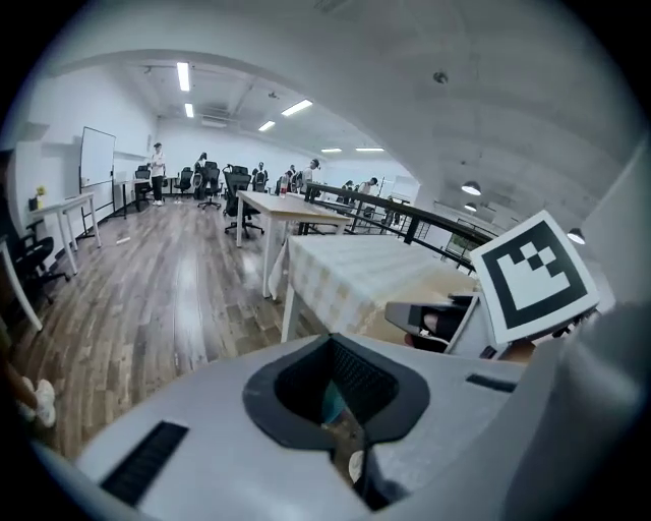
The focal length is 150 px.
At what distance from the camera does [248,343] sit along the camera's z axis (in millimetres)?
870

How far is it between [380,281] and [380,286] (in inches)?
1.08

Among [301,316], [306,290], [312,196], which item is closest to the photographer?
[306,290]

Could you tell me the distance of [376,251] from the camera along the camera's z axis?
618 mm

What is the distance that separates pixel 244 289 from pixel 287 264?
3.310 ft

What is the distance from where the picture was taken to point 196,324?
84.6 centimetres

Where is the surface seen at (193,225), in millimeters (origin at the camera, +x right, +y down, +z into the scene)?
(-2483, -630, 2294)

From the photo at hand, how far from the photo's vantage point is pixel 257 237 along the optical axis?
2481 mm

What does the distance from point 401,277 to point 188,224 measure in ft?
11.308

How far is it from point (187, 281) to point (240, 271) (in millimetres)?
548

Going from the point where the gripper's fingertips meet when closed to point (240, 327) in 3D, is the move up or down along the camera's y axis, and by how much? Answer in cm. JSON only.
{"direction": "down", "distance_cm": 43.3}

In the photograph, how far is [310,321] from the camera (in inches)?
47.15

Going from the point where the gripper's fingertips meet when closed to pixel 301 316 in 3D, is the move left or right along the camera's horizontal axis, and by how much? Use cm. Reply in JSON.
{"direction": "left", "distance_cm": 22.1}

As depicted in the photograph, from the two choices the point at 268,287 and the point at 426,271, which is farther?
the point at 268,287

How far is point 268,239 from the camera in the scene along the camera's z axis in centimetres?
106.5

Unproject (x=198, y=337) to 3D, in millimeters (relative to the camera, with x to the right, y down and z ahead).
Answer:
(-846, 515, 772)

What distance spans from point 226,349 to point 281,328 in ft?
1.334

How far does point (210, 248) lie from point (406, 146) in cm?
437.8

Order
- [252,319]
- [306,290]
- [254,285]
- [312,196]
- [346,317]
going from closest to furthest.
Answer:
[346,317] → [306,290] → [252,319] → [254,285] → [312,196]

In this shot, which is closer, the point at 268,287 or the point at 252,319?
the point at 252,319

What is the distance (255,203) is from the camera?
1171mm

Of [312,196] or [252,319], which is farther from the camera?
[312,196]

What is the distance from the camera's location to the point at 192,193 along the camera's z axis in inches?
176.94

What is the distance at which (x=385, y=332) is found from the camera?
0.987 feet

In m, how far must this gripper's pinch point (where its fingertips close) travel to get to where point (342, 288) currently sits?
0.269

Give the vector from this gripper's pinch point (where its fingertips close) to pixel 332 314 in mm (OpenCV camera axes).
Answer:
(5, 104, 309)

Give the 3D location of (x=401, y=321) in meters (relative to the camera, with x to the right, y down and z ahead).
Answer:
(0.076, 0.064, 0.144)
